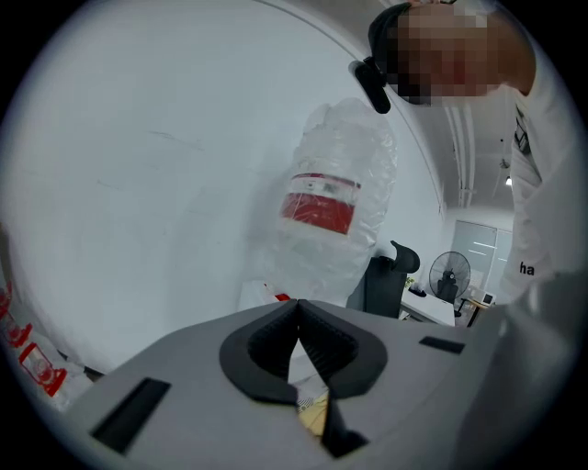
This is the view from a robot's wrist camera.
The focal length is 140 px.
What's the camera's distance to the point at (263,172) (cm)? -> 36.8 cm.
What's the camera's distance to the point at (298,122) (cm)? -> 38.4 cm.
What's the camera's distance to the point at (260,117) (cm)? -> 32.9 cm.
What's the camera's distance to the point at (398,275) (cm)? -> 75.6 cm.
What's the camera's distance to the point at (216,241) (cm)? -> 34.4 cm.
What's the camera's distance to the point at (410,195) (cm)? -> 89.4 cm.
